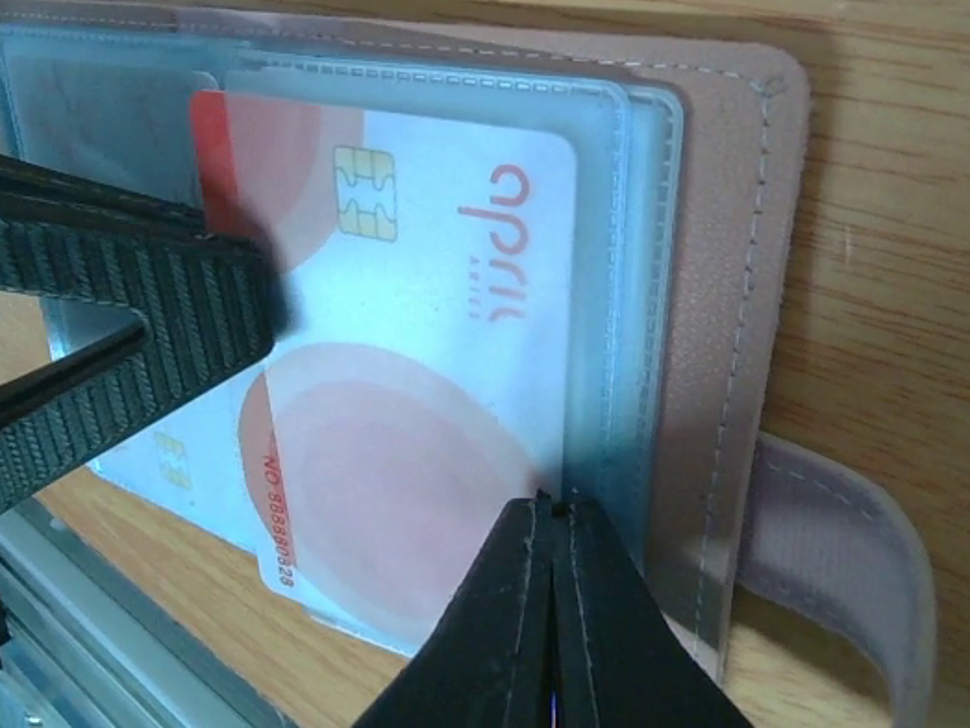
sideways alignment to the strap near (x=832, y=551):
3 centimetres right
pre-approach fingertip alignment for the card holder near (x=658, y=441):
1 centimetre right, then 2 centimetres up
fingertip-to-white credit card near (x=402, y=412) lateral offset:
2 centimetres left
